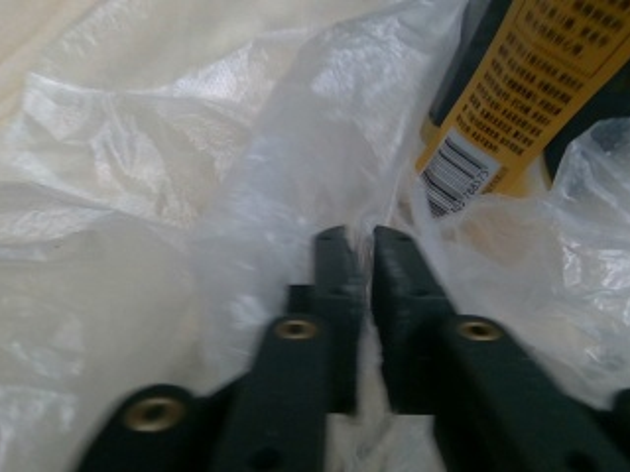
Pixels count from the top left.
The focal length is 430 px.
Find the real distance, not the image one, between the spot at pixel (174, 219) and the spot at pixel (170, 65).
69 millimetres
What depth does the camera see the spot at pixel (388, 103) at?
139 millimetres
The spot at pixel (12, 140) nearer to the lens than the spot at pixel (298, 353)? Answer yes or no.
no
